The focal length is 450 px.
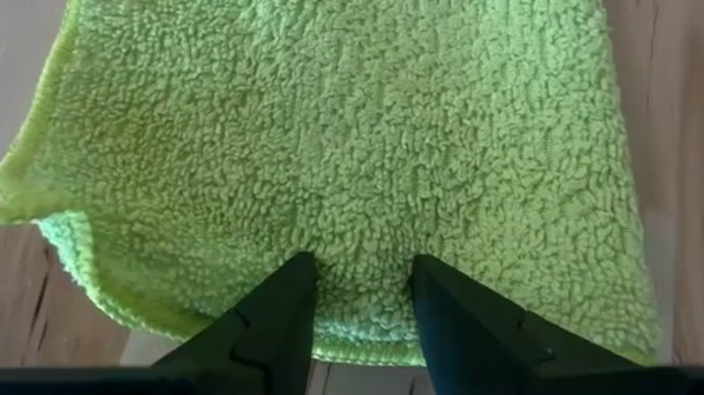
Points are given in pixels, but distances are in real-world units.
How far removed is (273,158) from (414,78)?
0.045 m

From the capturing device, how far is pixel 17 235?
0.341ft

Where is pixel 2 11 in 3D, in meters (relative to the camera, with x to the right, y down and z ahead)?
(-0.097, -0.052, 0.118)

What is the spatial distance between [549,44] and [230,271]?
0.356 ft

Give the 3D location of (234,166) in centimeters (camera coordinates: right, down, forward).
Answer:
(-3.0, -0.8, 11.3)

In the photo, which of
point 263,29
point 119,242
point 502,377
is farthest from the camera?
point 263,29

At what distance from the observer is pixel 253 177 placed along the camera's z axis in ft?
0.370

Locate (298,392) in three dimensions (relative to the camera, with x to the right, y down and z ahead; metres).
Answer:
(-0.010, 0.036, 0.082)

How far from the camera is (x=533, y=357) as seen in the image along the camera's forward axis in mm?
61

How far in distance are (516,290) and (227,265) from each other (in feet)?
0.229

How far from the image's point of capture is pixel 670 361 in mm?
117

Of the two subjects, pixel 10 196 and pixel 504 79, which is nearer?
pixel 10 196

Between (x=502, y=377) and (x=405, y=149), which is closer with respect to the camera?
(x=502, y=377)

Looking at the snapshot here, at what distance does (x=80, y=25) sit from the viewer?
0.120 m

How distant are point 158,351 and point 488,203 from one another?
0.088m

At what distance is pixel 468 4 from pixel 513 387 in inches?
4.37

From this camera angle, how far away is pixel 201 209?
4.31 inches

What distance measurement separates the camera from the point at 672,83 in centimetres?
14.1

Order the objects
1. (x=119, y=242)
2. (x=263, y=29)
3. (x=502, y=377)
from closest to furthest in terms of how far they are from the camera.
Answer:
(x=502, y=377) < (x=119, y=242) < (x=263, y=29)

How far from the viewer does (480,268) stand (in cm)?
11.1

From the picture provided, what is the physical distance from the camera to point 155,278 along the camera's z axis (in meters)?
0.104

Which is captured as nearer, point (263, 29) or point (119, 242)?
point (119, 242)

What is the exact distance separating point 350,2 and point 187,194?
72mm
